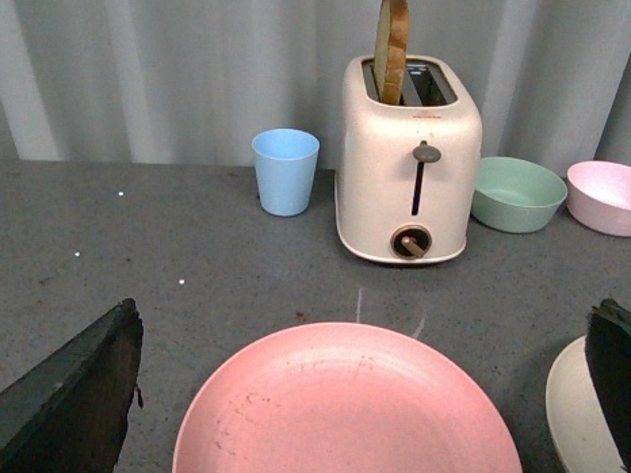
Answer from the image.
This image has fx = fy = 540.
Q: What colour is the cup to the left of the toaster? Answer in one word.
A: Blue
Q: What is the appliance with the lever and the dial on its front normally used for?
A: Toasting bread
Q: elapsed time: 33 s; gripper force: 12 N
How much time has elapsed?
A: 33 seconds have elapsed.
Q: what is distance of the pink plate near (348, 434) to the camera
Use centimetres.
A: 40.0 cm
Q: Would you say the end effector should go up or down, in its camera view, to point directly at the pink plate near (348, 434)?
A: down
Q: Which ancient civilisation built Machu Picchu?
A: The Inca
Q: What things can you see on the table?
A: There is a toaster with bread in it, a cup, two bowls and two plates.
